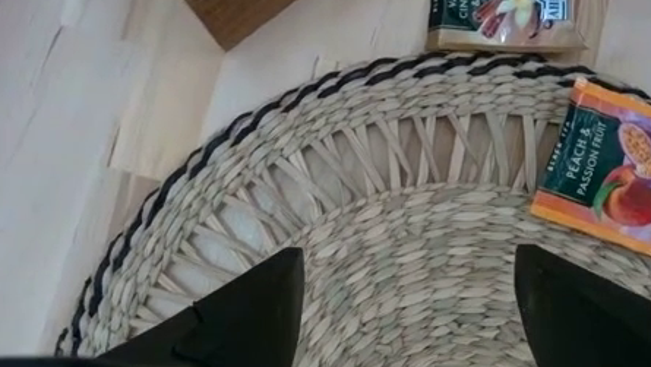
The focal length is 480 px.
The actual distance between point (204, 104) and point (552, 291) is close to 19.0 cm.
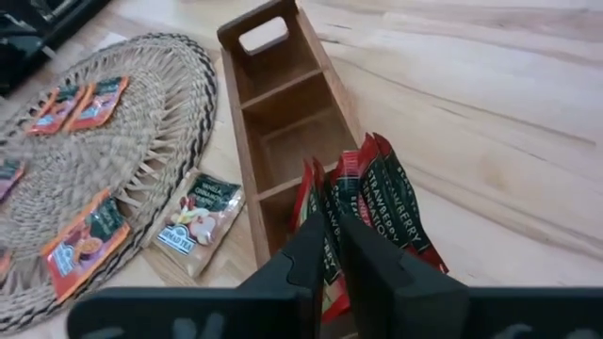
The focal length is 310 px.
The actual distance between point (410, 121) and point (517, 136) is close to 6.7 cm.
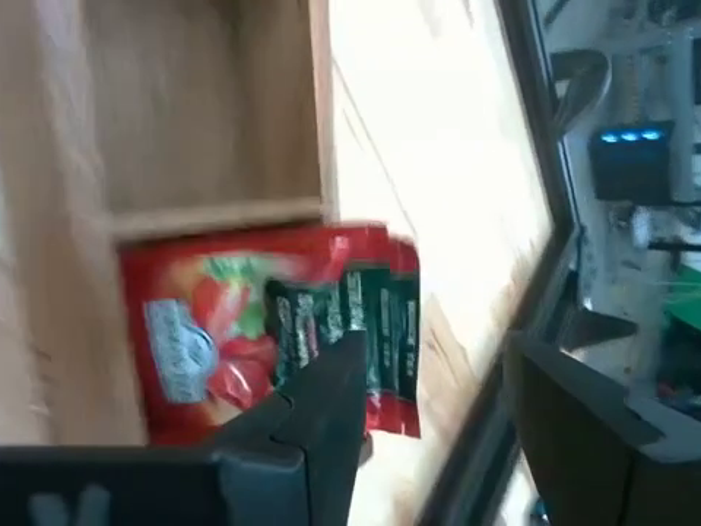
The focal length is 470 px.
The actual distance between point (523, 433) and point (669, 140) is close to 335.8 cm.
